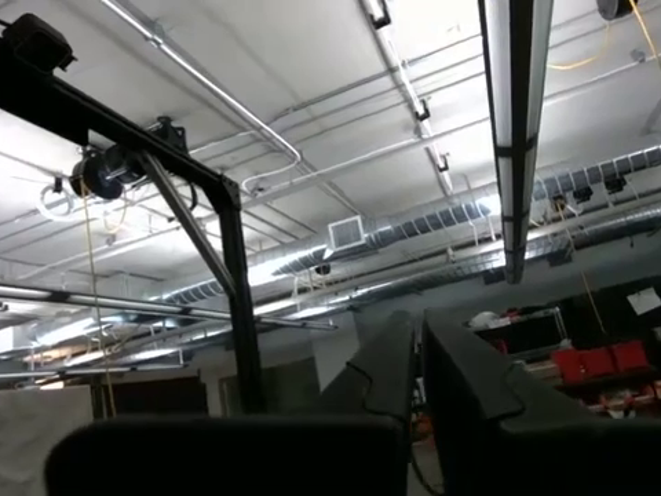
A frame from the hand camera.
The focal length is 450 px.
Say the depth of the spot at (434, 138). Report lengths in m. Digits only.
3.25
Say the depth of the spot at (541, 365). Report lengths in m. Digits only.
2.12
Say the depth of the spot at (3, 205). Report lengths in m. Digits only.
3.29
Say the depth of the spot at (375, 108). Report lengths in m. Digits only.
2.99
